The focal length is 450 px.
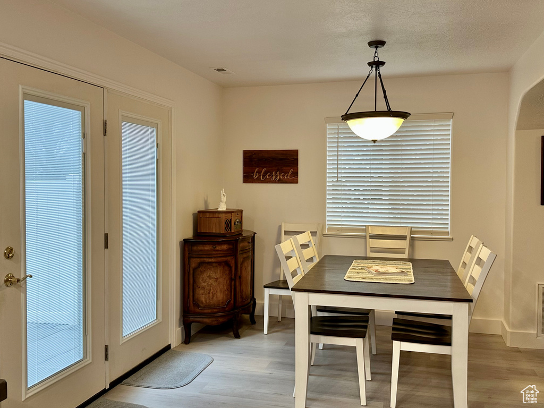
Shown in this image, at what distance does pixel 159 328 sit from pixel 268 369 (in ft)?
3.26

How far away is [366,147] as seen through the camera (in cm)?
463

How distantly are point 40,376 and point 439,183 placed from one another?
373 cm

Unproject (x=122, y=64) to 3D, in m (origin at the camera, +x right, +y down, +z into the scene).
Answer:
(-1.07, -1.01, 3.22)

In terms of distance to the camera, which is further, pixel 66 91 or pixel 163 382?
pixel 163 382

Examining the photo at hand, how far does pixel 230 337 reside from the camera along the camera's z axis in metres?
4.21

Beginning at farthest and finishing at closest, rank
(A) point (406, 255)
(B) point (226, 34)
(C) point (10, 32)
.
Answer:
(A) point (406, 255) > (B) point (226, 34) > (C) point (10, 32)

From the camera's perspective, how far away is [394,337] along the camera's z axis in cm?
280

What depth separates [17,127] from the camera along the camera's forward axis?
231 cm

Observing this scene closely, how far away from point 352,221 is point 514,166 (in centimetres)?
159

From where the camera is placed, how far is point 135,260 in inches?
134

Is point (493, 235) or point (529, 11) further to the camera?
point (493, 235)

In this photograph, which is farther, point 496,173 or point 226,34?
point 496,173

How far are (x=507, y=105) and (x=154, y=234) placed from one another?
3455mm

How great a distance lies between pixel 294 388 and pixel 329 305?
0.84 metres

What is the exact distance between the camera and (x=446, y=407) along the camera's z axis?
284 cm

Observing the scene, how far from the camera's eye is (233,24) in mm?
2943

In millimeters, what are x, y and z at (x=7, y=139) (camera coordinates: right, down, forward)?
(-1336, -323, 2258)

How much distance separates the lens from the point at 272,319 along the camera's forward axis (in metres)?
4.84

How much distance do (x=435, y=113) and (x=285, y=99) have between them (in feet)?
5.07

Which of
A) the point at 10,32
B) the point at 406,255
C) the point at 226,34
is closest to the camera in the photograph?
the point at 10,32

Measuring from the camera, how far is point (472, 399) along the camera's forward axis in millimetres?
2947

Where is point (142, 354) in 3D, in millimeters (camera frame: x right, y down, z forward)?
(-1013, 1179, 3504)
